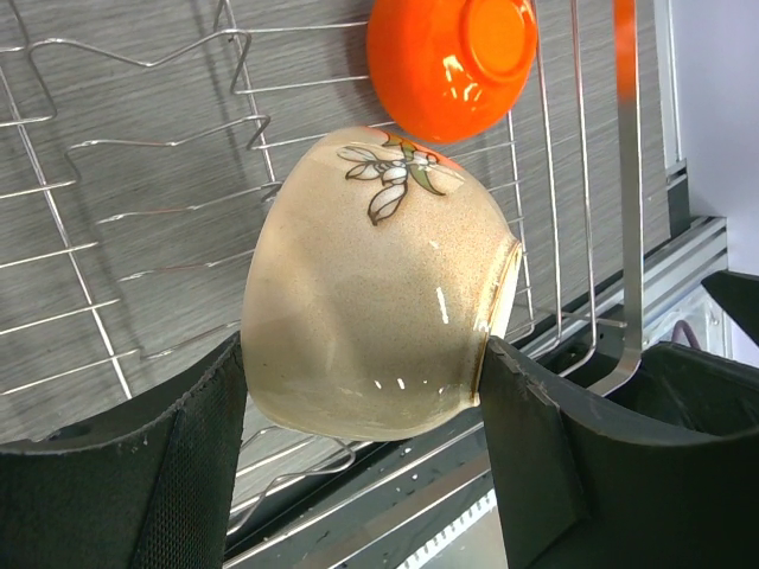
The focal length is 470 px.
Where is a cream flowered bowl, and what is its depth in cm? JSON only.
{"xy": [386, 266], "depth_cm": 12.5}
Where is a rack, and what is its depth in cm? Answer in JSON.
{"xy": [228, 32], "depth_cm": 26.4}
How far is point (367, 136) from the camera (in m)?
0.148
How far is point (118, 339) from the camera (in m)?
0.266
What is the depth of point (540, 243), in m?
0.422
